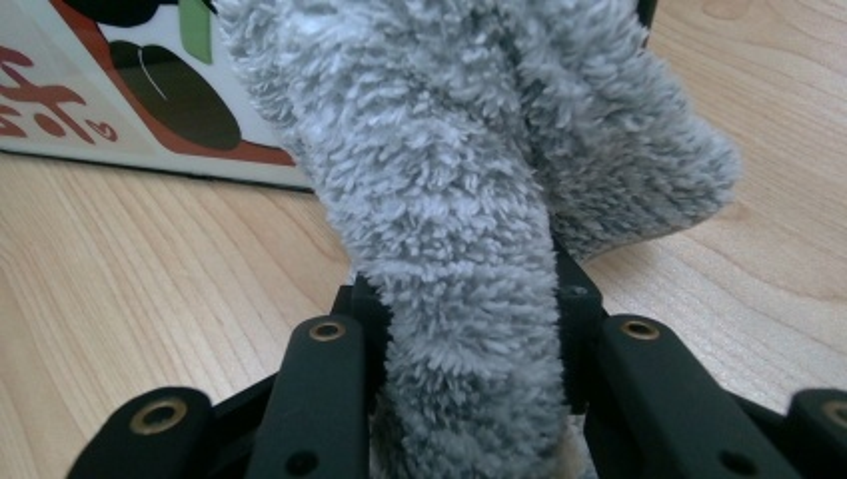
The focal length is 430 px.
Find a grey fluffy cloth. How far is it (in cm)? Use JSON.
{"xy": [484, 120], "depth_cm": 7.2}
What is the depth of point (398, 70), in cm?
6.9
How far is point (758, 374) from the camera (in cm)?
11.2
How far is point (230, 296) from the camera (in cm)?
16.2
